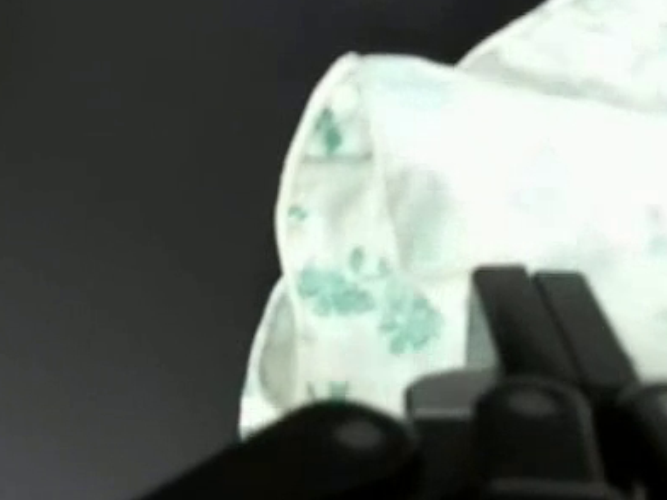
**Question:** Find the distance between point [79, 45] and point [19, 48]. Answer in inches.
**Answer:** 0.4 inches

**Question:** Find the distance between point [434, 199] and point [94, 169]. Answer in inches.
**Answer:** 2.7 inches

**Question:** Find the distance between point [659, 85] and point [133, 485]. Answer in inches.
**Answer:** 5.3 inches

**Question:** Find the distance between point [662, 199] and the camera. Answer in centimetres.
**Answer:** 19.9 centimetres

